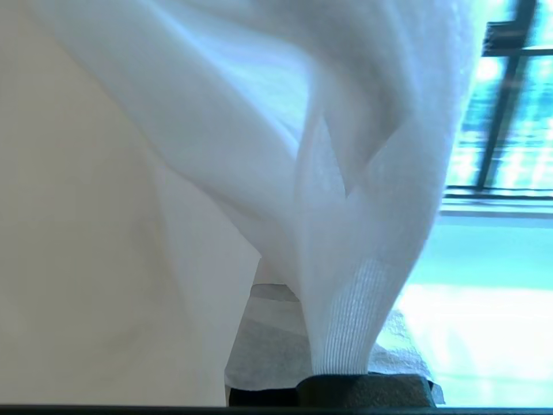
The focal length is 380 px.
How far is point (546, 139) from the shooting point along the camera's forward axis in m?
1.735

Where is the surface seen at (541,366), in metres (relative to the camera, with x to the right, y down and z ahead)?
(1.061, 0.635, 1.476)

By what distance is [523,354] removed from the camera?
1518 millimetres

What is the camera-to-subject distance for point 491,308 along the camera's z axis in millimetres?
1708

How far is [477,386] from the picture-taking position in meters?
1.427

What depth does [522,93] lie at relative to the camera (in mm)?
1644

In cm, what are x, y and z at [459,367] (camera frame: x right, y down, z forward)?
(74.3, 64.7, 149.3)

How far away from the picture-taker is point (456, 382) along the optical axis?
56.94 inches

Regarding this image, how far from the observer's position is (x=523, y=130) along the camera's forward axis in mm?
1728

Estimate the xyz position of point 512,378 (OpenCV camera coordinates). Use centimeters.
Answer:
(92.6, 67.0, 144.2)

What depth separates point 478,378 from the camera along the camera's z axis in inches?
57.18

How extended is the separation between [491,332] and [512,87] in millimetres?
1068

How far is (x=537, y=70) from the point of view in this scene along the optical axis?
158.9 cm
